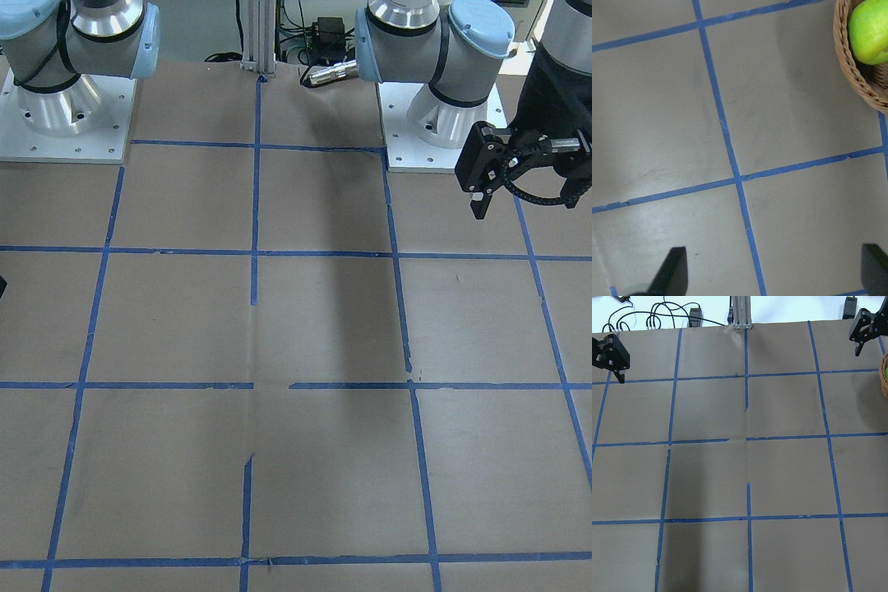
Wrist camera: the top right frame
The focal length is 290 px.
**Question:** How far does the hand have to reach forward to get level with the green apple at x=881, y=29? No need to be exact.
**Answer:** Roughly 21 centimeters

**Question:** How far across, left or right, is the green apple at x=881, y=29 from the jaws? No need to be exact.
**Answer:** Right 14 centimeters

